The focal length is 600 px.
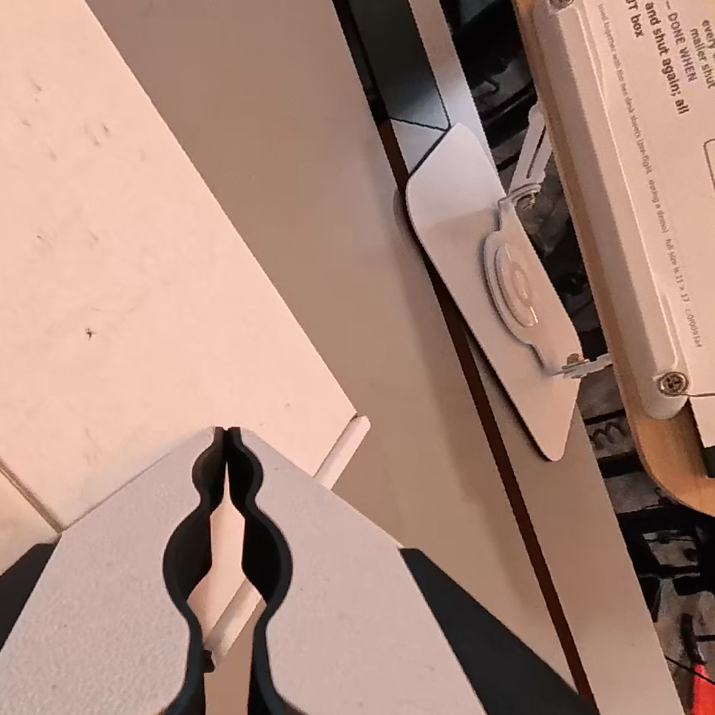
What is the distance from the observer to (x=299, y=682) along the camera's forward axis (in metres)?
0.07

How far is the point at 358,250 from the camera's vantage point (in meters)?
0.35

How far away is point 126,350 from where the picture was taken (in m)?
0.14

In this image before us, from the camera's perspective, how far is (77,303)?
130 mm

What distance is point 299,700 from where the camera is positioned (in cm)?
6.3

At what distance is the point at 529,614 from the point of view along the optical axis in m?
0.37

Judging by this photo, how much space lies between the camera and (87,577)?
0.08 metres

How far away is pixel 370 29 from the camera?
1.472 feet

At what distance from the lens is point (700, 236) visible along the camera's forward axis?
1.113 feet

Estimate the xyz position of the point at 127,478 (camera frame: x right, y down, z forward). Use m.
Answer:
(-0.052, 0.027, 0.123)
